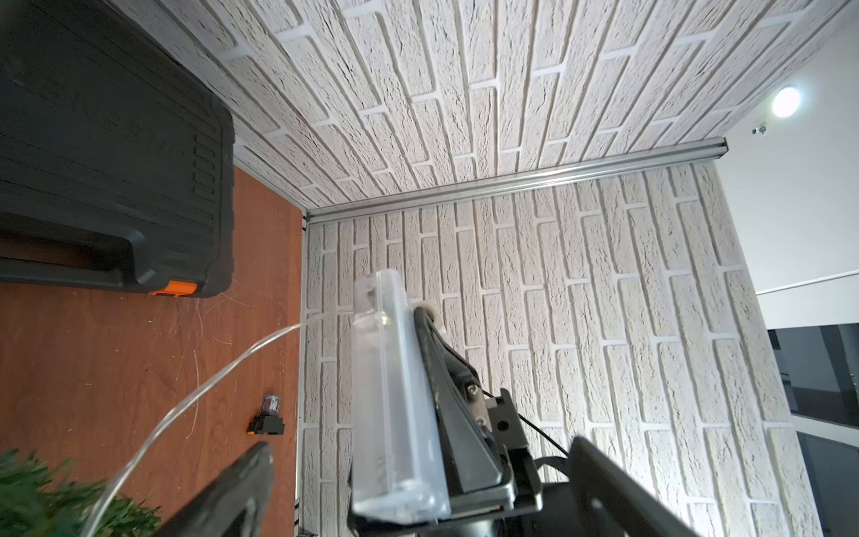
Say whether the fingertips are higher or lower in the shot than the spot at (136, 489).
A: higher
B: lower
A

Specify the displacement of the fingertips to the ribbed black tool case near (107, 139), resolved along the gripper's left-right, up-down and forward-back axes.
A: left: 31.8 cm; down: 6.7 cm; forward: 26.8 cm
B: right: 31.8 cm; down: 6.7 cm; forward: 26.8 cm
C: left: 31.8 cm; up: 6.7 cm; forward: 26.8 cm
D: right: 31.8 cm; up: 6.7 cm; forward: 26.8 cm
C

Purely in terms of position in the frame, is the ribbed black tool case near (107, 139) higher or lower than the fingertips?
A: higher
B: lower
A

